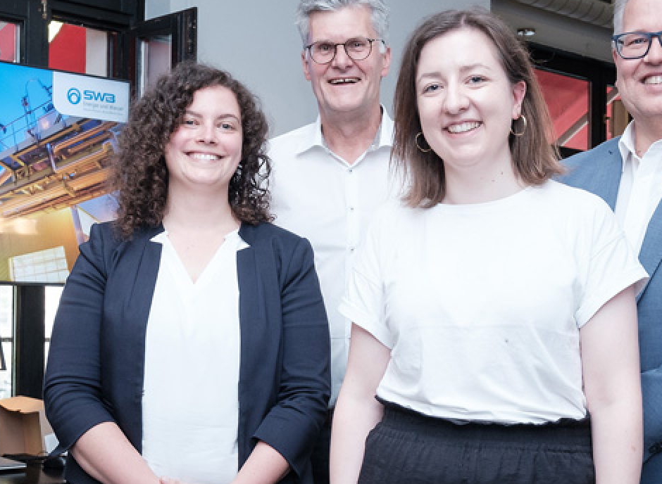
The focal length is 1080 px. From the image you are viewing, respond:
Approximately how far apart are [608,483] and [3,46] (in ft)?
11.8

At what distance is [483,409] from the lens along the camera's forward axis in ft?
5.06

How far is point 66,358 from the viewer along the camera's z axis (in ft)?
6.64

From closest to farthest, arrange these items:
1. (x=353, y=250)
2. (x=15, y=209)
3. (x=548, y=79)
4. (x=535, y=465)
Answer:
(x=535, y=465)
(x=353, y=250)
(x=15, y=209)
(x=548, y=79)

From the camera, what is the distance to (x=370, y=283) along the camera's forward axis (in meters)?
1.75

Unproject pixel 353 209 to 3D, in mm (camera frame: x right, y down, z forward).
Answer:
(47, -70, 2331)

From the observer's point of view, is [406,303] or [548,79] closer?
[406,303]

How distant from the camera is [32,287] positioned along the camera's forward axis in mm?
4595

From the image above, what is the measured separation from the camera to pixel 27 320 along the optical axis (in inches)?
183

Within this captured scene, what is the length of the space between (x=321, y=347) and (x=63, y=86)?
2462 millimetres

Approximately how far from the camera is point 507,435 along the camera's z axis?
1.53 meters

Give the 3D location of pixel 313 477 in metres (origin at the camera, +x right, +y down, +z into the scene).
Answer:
(-0.04, 0.48, 2.21)

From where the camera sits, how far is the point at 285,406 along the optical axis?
2030 mm

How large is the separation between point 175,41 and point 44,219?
3.13 ft

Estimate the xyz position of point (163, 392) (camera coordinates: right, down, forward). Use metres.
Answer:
(-0.31, 0.28, 1.98)

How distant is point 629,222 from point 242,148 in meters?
0.82

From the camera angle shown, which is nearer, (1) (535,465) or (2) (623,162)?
(1) (535,465)

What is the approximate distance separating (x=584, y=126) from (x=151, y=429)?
740 centimetres

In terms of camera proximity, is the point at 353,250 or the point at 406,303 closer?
the point at 406,303

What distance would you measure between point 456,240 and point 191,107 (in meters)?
0.74

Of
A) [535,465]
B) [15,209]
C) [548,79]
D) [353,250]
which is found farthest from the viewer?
[548,79]

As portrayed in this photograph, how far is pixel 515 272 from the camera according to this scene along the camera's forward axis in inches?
62.3

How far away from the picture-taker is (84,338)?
6.67 ft
